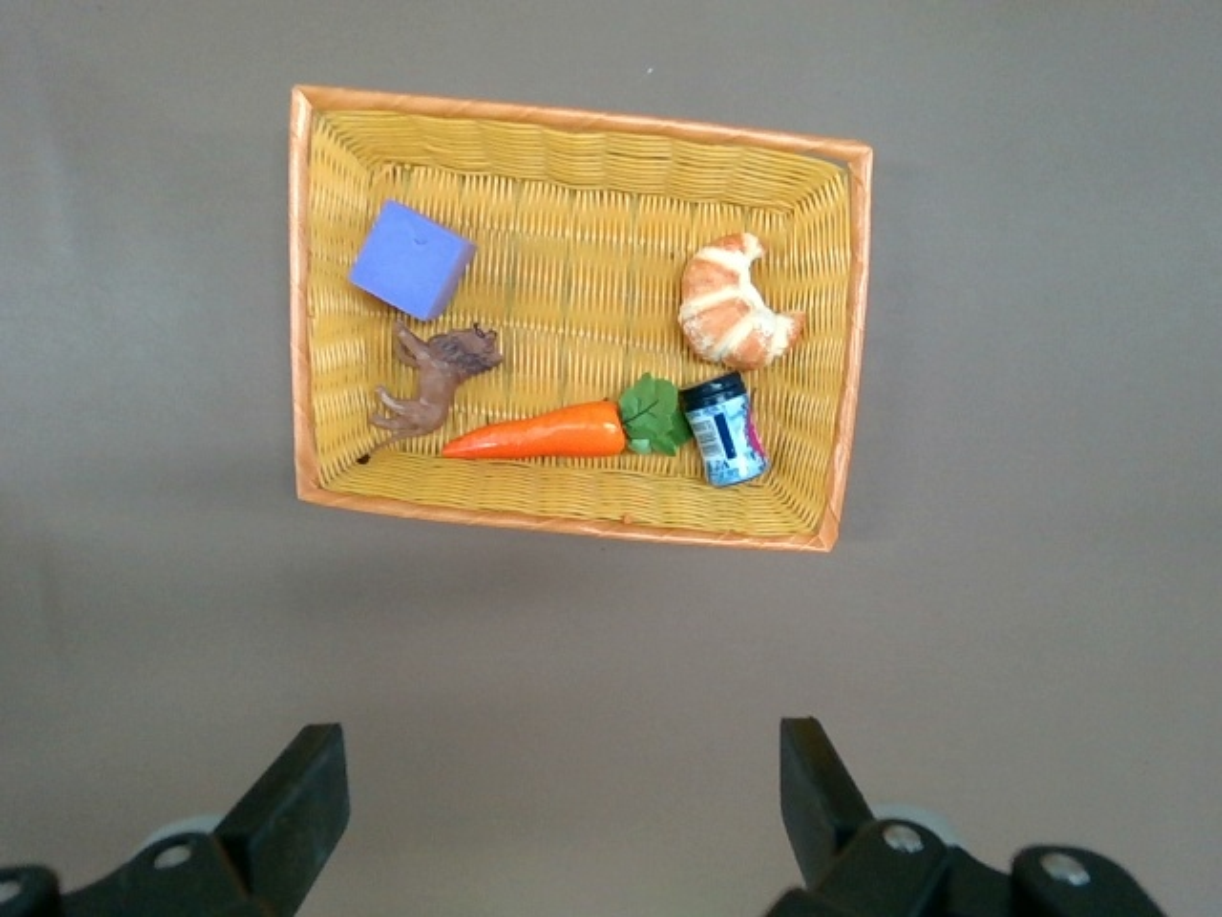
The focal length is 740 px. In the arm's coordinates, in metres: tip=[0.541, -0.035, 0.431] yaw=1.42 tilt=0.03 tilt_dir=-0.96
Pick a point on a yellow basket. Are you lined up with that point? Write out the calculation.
Yellow basket: at (573, 318)
Going straight down, the gripper lands at: (607, 464)
Offset right in the image ~ -0.024 m
Offset up in the image ~ 0.114 m
Image right, in the arm's axes = (cos(yaw), sin(yaw)) = (cos(1.42), sin(1.42)) = (0.150, 0.989)
Image up, in the arm's axes = (-sin(yaw), cos(yaw)) = (-0.989, 0.150)
Move = offset right * image right + offset up * image up = -0.024 * (0.150, 0.989) + 0.114 * (-0.989, 0.150) = (-0.116, -0.007) m
New position = tip + move = (0.541, -0.035) + (-0.116, -0.007) = (0.425, -0.042) m
Distance to move = sqrt((-0.116)**2 + (-0.007)**2) = 0.116 m
Lined up (within 0.02 m)? 0.116 >= 0.02, so no
